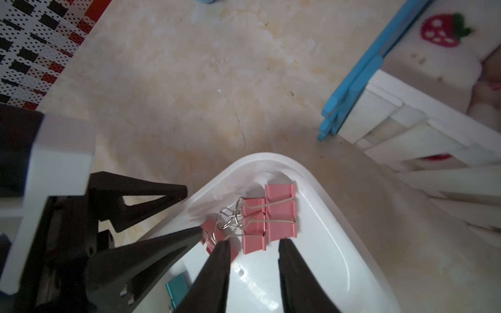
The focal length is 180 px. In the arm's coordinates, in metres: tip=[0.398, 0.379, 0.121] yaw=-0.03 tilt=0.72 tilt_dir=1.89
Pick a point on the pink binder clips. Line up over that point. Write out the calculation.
Pink binder clips: at (267, 217)
Spot straight below the gripper: (277, 226)
Error right in the image: about -0.011 m
Error up in the image: about 0.008 m
Image right, in the arm's axes = (cos(yaw), sin(yaw)) = (cos(-0.03), sin(-0.03)) = (1.000, -0.030)
Image up, in the arm's axes = (-sin(yaw), cos(yaw)) = (0.030, 1.000)
Move = error right * image right + error up * image up = -0.011 * (1.000, -0.030) + 0.008 * (0.030, 1.000) = (-0.011, 0.008) m
Goal = tip + move = (0.398, 0.379) + (-0.011, 0.008) = (0.387, 0.387) m
Length of the move = sqrt((-0.011)^2 + 0.008^2) = 0.014 m
Lined up before moving (within 0.02 m)? 0.014 < 0.02, so yes
